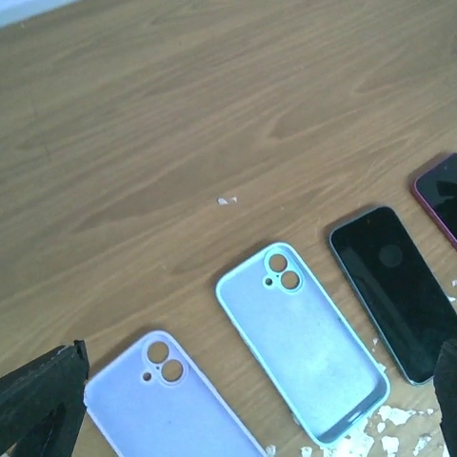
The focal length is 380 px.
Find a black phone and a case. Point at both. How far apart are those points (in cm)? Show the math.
Black phone: pixel (408, 308), depth ≈ 31.6 cm
Case: pixel (328, 378), depth ≈ 29.4 cm
Difference across the image ≈ 8.8 cm
Depth difference = 31.6 - 29.4 = 2.2 cm
Straight-line distance = sqrt(difference across the image^2 + depth difference^2) = sqrt(8.8^2 + 2.2^2) = 9.1 cm
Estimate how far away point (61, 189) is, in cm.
31.2
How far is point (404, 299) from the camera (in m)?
0.318
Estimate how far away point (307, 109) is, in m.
0.371
